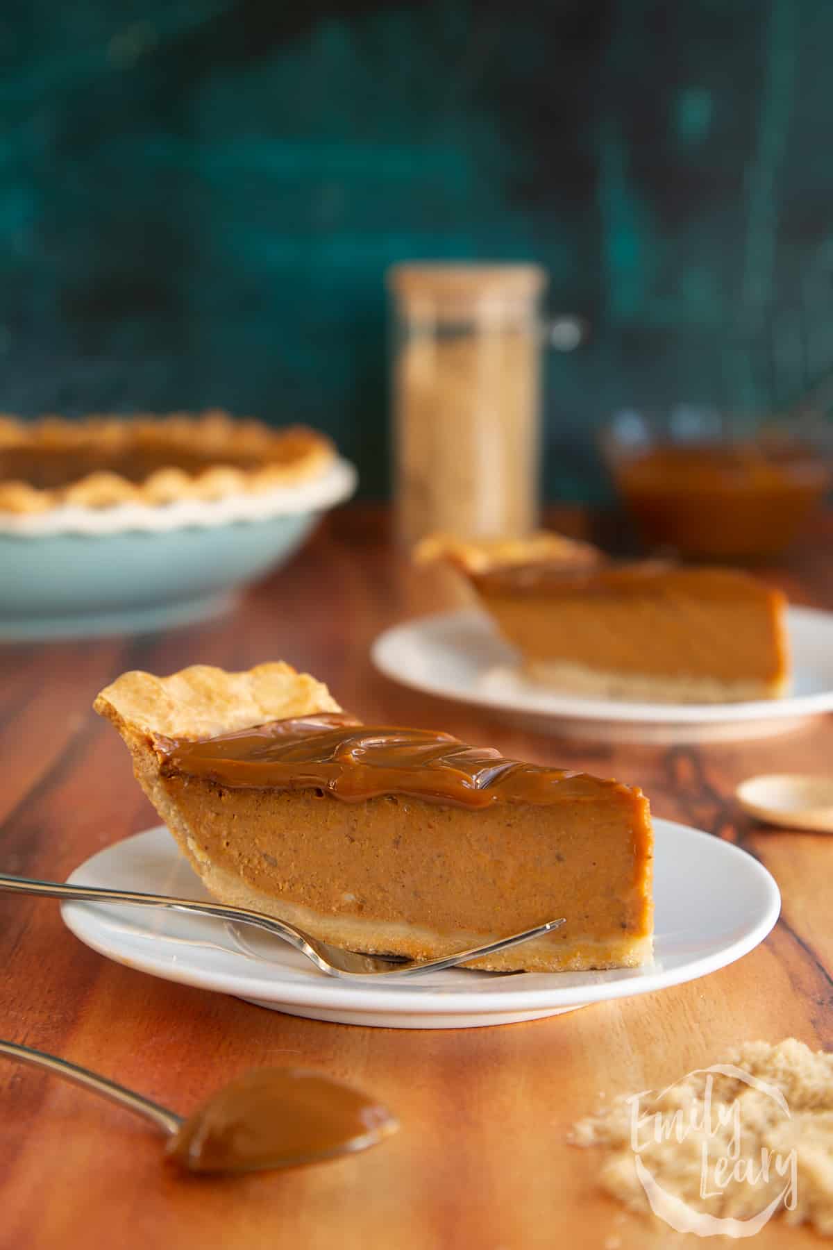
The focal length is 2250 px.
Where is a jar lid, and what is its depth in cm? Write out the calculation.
Position in the image: (465, 284)
Endpoints: (387, 284), (546, 282)
Apparent size = √((546 - 387)² + (284 - 282)²) = 159 px
Actual size ≈ 8.7 cm
Depth = focal length · actual size / apparent size = 2250 · 8.7 / 159 = 123.1 cm
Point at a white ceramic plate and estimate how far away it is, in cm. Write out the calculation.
Position in the image: (286, 980)
Endpoints: (81, 940), (766, 935)
Apparent size = √((766 - 81)² + (940 - 935)²) = 685 px
Actual size ≈ 17.3 cm
Depth = focal length · actual size / apparent size = 2250 · 17.3 / 685 = 56.8 cm
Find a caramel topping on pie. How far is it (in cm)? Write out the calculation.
Position in the image: (368, 762)
Endpoints: (155, 744), (609, 785)
Apparent size = √((609 - 155)² + (785 - 744)²) = 456 px
Actual size ≈ 11.9 cm
Depth = focal length · actual size / apparent size = 2250 · 11.9 / 456 = 58.7 cm
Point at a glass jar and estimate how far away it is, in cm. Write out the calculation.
Position in the image: (466, 398)
Endpoints: (466, 265), (466, 535)
Apparent size = 535 - 265 = 270 px
Actual size ≈ 14.9 cm
Depth = focal length · actual size / apparent size = 2250 · 14.9 / 270 = 124.2 cm
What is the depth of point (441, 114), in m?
1.367
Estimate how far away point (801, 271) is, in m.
1.388
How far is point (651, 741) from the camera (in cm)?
82.5
